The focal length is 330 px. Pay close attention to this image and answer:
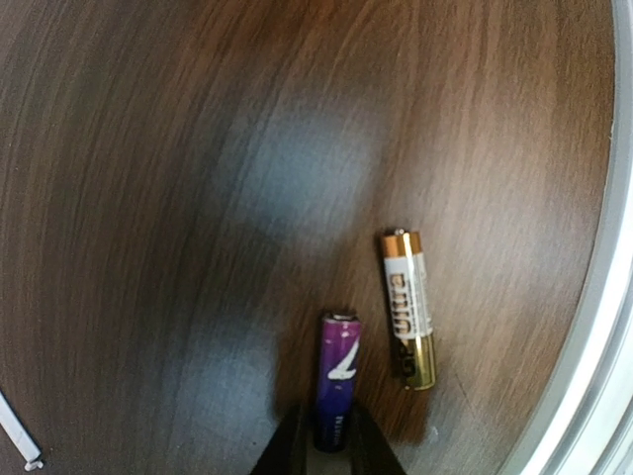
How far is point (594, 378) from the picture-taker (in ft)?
0.280

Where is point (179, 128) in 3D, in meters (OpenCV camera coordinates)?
(-0.047, -0.038, 0.095)

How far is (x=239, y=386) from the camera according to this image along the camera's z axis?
9.7cm

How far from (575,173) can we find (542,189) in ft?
0.049

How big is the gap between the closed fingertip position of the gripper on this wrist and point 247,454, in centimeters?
3.4

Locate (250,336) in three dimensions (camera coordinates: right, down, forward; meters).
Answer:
(-0.022, 0.027, 0.096)

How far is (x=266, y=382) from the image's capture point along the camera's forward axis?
9.6cm

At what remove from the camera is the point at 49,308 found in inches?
4.10

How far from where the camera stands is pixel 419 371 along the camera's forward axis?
0.082m

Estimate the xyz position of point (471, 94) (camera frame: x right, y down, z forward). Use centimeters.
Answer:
(4.4, -4.6, 8.7)

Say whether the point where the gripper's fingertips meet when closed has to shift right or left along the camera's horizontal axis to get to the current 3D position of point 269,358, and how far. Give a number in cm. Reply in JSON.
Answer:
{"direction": "left", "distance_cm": 1.8}

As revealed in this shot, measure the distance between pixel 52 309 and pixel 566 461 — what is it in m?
0.214

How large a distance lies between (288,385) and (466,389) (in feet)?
0.181

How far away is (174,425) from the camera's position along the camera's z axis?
0.100 meters

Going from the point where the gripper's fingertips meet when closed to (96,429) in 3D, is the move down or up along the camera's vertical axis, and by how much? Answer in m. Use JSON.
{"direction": "down", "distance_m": 0.025}

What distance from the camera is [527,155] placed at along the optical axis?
0.086 metres

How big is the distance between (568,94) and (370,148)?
0.073 m

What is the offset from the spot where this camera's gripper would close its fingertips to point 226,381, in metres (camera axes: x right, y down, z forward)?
(-0.032, -0.010, 0.004)

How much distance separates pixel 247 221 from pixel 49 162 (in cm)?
9.5

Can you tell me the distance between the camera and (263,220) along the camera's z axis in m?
0.094

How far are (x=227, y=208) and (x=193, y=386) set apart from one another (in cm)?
6.0

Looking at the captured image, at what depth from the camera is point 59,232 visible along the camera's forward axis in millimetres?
102
